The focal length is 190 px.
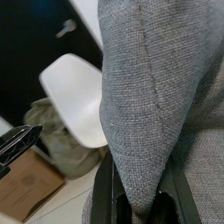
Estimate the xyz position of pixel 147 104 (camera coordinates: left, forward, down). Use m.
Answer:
(-0.011, 0.061, -0.003)

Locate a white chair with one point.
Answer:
(73,100)

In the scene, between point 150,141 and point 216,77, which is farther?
point 216,77

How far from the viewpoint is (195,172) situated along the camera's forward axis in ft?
0.31

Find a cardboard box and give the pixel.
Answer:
(25, 186)

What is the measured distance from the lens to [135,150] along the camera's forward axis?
2.46 inches

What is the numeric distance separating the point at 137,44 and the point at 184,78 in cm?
1.9

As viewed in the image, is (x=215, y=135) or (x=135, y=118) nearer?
(x=135, y=118)

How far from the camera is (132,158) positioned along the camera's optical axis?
0.208 feet

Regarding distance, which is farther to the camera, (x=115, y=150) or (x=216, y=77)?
(x=216, y=77)

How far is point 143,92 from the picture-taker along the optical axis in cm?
6.2

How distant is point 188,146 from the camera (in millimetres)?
104

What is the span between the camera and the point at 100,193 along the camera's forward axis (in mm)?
65

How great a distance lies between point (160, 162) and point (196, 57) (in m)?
0.04

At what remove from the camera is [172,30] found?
0.06 metres

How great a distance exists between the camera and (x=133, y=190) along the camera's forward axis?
0.210ft

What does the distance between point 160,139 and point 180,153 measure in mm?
48

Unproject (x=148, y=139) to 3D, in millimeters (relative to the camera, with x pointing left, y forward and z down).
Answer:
(-12, 62, 9)
